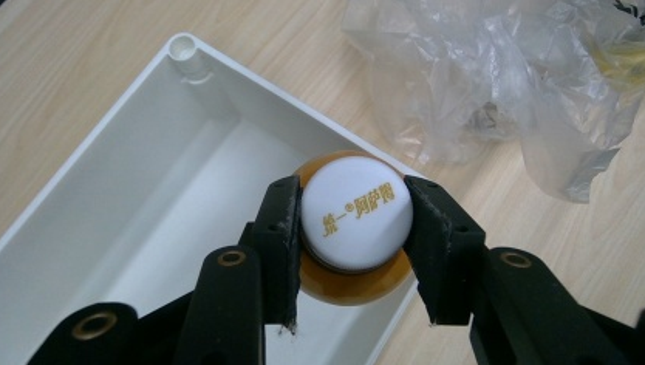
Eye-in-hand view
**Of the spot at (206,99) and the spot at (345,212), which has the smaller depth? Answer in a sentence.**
The closer one is the spot at (345,212).

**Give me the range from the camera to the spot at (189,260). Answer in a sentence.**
I'd say 25.2 centimetres.

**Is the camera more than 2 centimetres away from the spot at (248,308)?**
Yes.

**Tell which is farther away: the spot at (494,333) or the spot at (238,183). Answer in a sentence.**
The spot at (238,183) is the farther one.

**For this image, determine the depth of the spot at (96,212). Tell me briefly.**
Depth: 22.1 centimetres.

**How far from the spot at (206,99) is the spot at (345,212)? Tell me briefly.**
About 19.2 centimetres apart.

